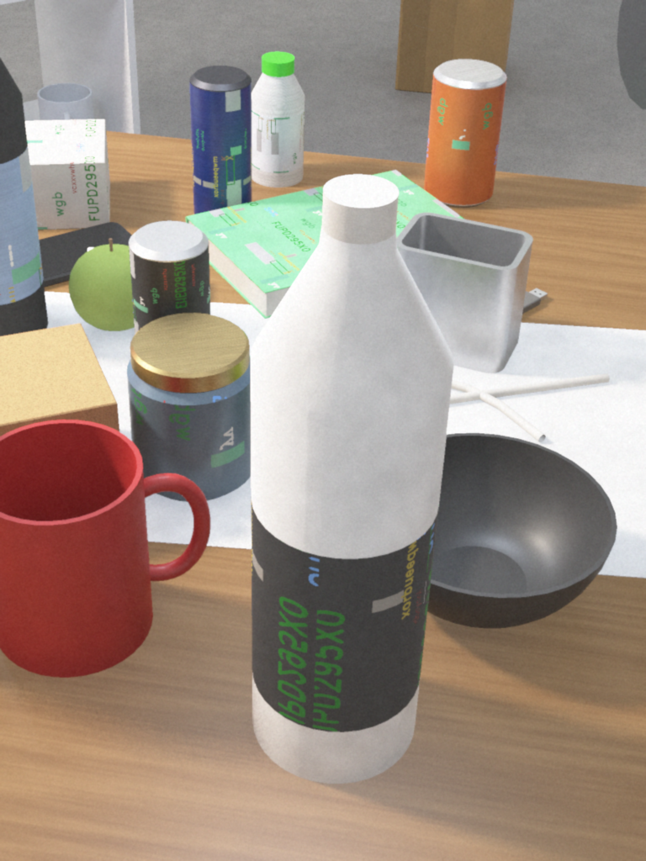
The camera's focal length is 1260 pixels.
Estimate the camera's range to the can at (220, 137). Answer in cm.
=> It's roughly 108.6 centimeters from the lens.
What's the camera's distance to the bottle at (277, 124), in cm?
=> Maybe 117.5 centimeters.
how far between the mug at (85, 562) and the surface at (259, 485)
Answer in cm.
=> approx 13.9 centimeters
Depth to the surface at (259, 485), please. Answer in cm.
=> I'd estimate 56.4 centimeters.
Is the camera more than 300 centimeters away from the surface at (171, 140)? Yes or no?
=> no
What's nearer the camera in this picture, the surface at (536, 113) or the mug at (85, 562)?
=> It looks like the mug at (85, 562) is nearer.
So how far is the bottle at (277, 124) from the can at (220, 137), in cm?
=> About 10.5 centimeters apart.
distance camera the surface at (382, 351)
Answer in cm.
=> Estimated at 50.9 centimeters.
